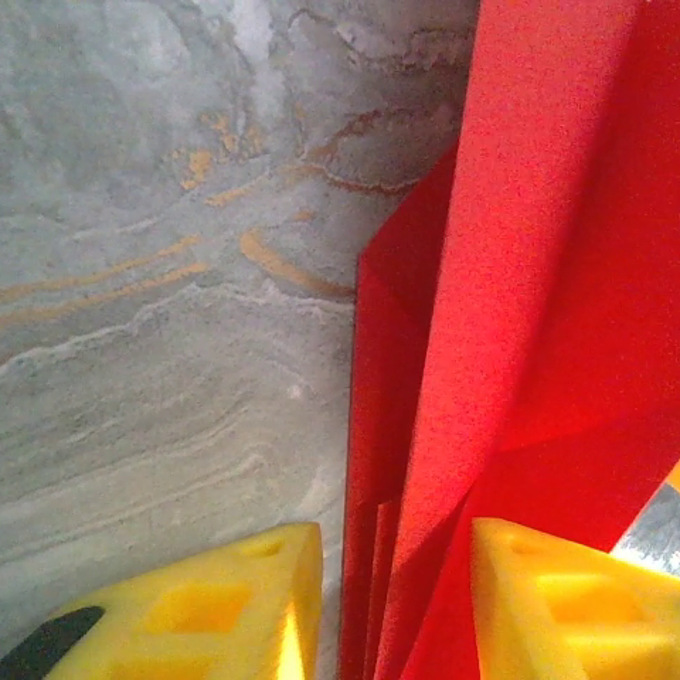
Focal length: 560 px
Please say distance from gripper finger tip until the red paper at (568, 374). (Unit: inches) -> Right now, the red paper at (568, 374) is 1.7in from the gripper tips.
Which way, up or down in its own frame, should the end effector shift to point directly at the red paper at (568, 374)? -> To aim directly at the red paper at (568, 374), the end effector must shift, in its own frame, up.
